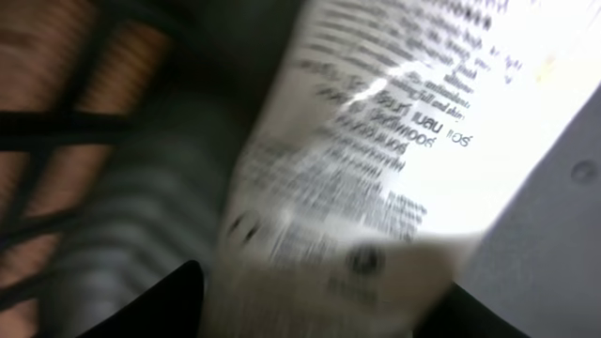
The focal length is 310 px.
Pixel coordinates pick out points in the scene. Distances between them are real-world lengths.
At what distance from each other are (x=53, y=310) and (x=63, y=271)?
0.058ft

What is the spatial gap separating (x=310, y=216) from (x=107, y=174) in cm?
7.8

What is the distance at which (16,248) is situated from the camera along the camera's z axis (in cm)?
9.0

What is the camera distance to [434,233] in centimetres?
6.3

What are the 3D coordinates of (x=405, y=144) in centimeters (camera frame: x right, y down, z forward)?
(2.0, -0.5, 5.9)

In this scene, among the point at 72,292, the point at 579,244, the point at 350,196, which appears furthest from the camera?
the point at 72,292

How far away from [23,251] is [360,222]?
10.4 cm

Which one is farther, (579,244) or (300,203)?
(579,244)

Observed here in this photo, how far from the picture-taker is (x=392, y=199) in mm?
61

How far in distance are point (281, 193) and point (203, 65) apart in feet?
0.19

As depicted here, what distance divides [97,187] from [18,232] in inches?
0.90

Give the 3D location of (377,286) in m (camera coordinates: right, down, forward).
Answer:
(0.016, 0.024, 0.063)

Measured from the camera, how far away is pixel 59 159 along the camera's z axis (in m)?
0.08

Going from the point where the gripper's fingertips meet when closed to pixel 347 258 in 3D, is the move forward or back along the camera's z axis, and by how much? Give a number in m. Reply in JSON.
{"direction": "back", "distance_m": 0.033}

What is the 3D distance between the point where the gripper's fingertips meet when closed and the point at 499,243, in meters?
0.07

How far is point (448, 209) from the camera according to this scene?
0.06m

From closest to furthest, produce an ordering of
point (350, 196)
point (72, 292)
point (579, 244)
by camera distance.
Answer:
point (350, 196) → point (579, 244) → point (72, 292)

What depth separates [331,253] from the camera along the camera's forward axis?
2.44 inches

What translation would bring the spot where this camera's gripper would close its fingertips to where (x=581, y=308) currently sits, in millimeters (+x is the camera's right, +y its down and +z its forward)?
(92, 11, 3)

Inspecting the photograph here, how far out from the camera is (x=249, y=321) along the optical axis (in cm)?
6.6

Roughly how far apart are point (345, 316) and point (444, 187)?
34 mm

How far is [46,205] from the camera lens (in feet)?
0.29

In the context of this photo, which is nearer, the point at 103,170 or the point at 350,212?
the point at 350,212

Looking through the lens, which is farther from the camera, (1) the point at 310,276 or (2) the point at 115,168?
(2) the point at 115,168

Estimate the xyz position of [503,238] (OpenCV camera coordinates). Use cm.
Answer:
(6.4, 2.2, 9.7)

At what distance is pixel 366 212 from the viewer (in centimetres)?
6.1

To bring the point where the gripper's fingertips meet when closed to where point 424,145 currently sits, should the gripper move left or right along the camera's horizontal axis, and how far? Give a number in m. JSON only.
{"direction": "right", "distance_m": 0.025}
